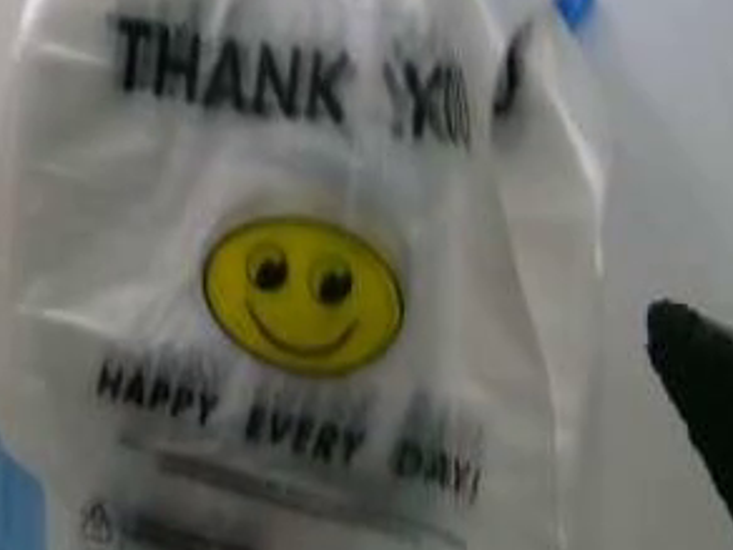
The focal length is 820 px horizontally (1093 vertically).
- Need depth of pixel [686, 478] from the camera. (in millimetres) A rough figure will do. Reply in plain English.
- The estimated depth of pixel [686, 478] from the camera is 439 mm.
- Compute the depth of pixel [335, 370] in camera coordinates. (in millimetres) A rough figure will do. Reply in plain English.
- In camera coordinates, pixel [335, 370] has a depth of 429 mm.
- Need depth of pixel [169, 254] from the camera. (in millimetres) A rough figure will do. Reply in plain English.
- The distance from the camera to pixel [169, 254] is 442 mm.
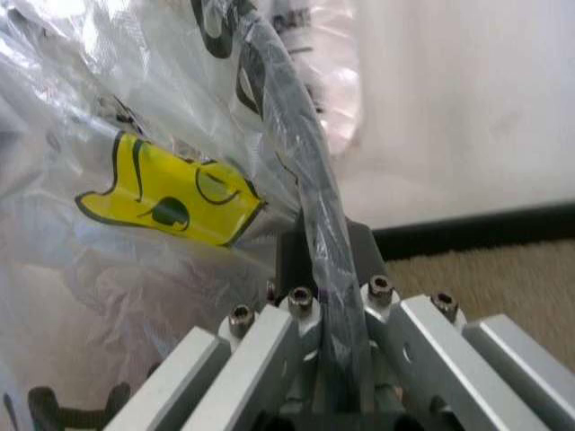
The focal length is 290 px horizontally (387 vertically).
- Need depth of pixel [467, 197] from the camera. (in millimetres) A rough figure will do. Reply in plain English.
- The estimated depth of pixel [467, 197] from the camera is 416 mm.
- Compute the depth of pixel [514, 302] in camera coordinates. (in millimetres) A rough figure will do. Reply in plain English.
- In camera coordinates, pixel [514, 302] has a depth of 390 mm.
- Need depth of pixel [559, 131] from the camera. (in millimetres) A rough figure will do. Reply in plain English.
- The distance from the camera to pixel [559, 131] is 356 mm.
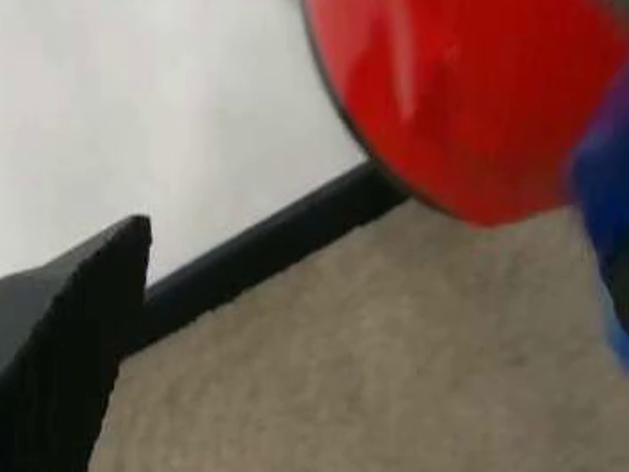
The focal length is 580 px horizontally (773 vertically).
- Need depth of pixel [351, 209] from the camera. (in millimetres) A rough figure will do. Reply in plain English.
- The estimated depth of pixel [351, 209] from the camera is 538 mm.
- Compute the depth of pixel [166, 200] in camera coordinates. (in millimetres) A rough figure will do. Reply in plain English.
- In camera coordinates, pixel [166, 200] has a depth of 489 mm.
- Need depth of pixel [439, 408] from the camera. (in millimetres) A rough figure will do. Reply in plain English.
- The distance from the camera to pixel [439, 408] is 442 mm.
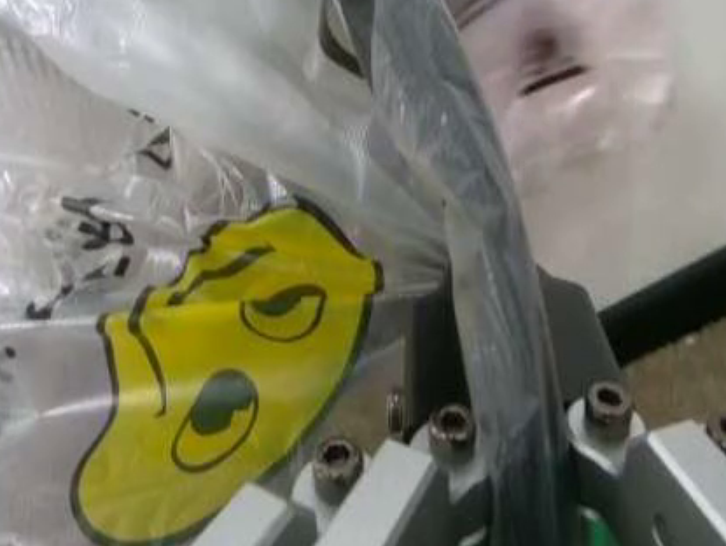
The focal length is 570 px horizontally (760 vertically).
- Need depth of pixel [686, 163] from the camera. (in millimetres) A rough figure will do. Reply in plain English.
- The estimated depth of pixel [686, 163] from the camera is 386 mm.
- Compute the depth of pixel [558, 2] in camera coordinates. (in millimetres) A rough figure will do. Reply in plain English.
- In camera coordinates, pixel [558, 2] has a depth of 299 mm.
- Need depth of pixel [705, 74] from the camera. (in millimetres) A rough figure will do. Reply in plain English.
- The distance from the camera to pixel [705, 74] is 356 mm.
